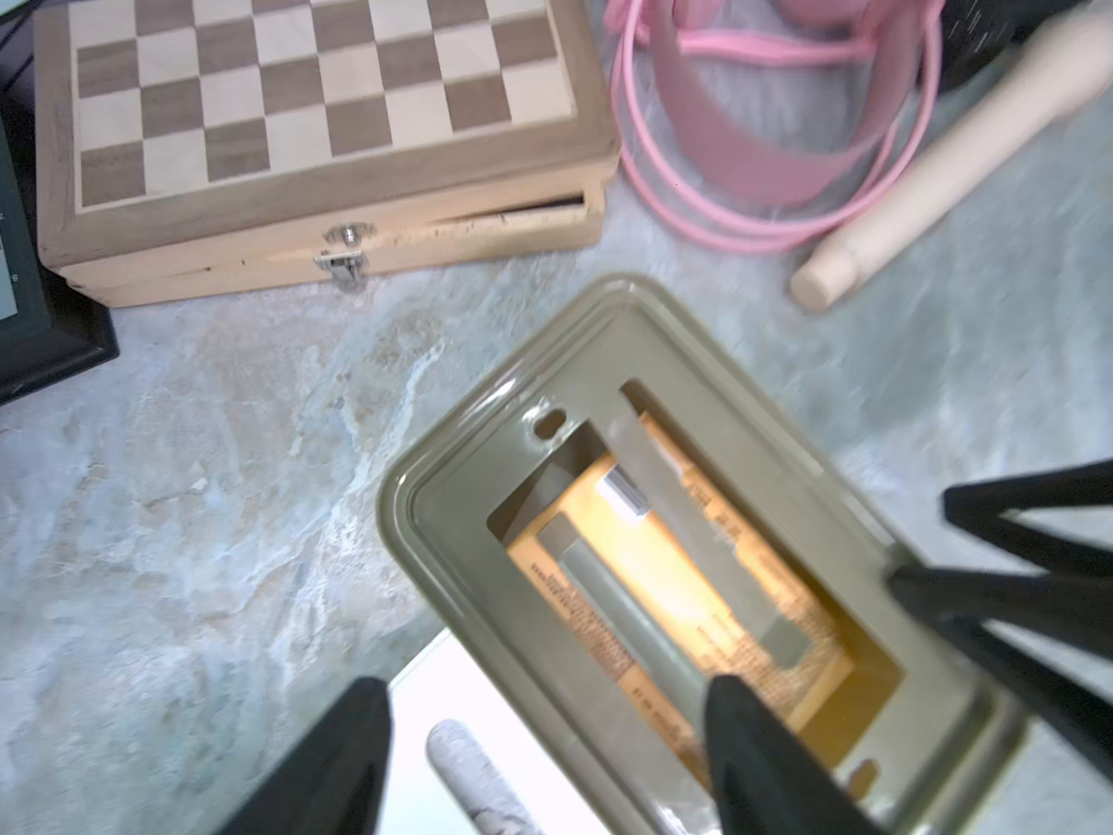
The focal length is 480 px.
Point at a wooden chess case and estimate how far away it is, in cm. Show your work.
Position in the image: (317, 111)
Opposite edges: (37, 154), (618, 147)
Apparent size = √((618 - 37)² + (154 - 147)²) = 581 px
Real size ≈ 28.8 cm
Depth = focal length × real size / apparent size = 480 × 28.8 / 581 = 23.8 cm
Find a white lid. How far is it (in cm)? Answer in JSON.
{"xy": [412, 689], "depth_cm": 23.5}
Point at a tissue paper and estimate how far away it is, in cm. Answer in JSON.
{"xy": [655, 573], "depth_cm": 16.2}
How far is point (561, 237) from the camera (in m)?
0.265
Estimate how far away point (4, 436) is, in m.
0.259
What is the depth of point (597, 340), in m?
0.173
